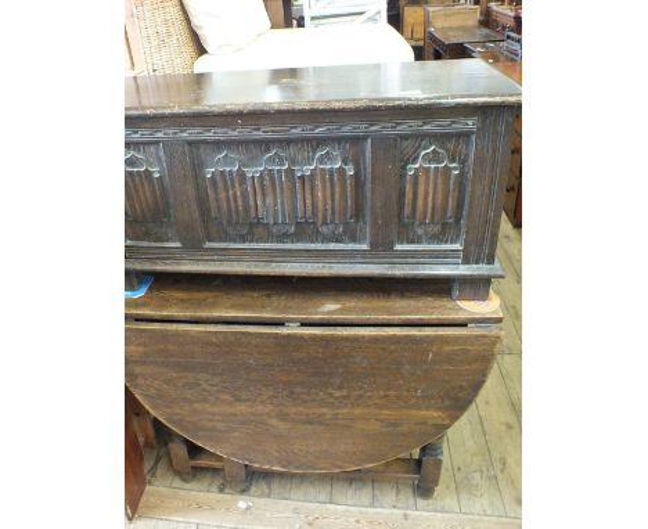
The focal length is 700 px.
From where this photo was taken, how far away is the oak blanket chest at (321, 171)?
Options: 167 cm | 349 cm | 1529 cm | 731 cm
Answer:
167 cm
